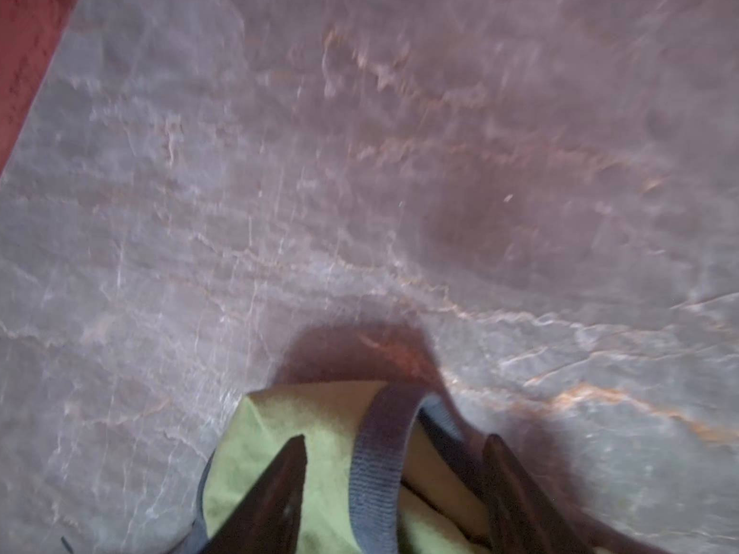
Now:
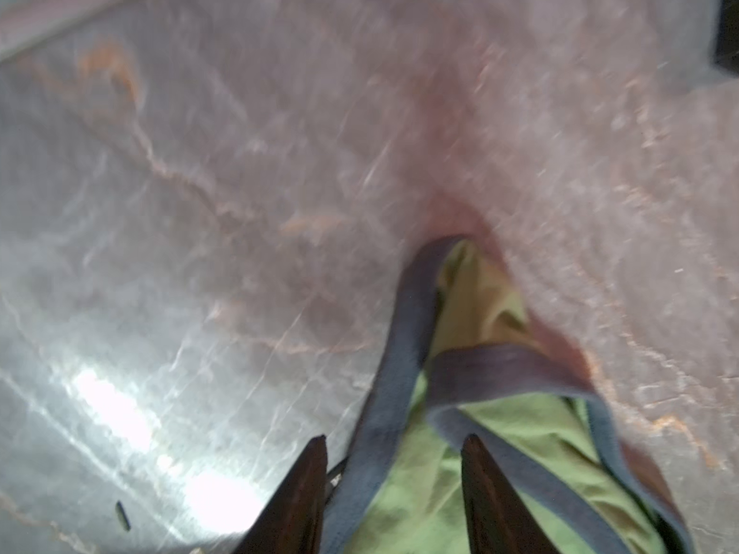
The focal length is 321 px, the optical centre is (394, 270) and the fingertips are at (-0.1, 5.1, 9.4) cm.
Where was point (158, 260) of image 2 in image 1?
[28, 387]
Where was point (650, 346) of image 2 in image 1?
[497, 309]
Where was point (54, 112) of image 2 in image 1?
out of view
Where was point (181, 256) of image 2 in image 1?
[38, 381]
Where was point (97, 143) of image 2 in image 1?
out of view
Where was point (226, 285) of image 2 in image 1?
[66, 391]
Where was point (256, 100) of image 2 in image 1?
[38, 267]
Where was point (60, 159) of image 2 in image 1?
out of view
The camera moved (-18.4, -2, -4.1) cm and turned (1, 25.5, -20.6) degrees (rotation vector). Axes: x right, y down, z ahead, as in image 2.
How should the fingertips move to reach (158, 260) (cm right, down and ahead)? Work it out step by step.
Same point in image 1: (28, 387)
Lens distortion: small
Without the rotation = (28, 387) rotated by (-1, -25.5, 20.6) degrees = (-838, 178)
Disparity in x = -838 - 158 = -996 px
Pixels from centre = -838 - 394 = -1232 px
Depth = (focal length * move right - pixels from centre * move ahead) / disparity = (321 * (-18.4) - (-1232) * (-4.1)) / (-996) = (-5906.4 - 5051.2) / (-996) = -10957.6 / (-996) = 11.0 cm
Right of the camera = (x - centre x) * depth / focal length = (158 - 394) * 11.0 / 321 = -8.1 cm
Down from the camera = (y - centre y) * depth / focal length = (260 - 270) * 11.0 / 321 = -0.3 cm
Offset = (right, down, depth) - fingertips = (-8.1, -0.3, 11.0) - (-0.1, 5.1, 9.4) = (-8.0, -5.4, 1.6) cm
If I closed now, would that point be between the fingertips? no
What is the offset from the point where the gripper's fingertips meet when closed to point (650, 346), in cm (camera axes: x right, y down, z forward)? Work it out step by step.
Same point in image 1: (497, 309)
Lens distortion: small
Without the rotation = (497, 309) rotated by (-1, -25.5, 20.6) degrees = (333, 321)
Disparity in x = 333 - 650 = -317 px
Pixels from centre = 333 - 394 = -61 px
Depth = (focal length * move right - pixels from centre * move ahead) / disparity = (321 * (-18.4) - (-61) * (-4.1)) / (-317) = (-5906.4 - 250.1) / (-317) = -6156.5 / (-317) = 19.4 cm
Right of the camera: about 15.5 cm
Down from the camera: about 4.3 cm
Offset = (right, down, depth) - fingertips = (15.5, 4.3, 19.4) - (-0.1, 5.1, 9.4) = (15.6, -0.8, 10.0) cm
If I closed now, would that point be between the fingertips? no
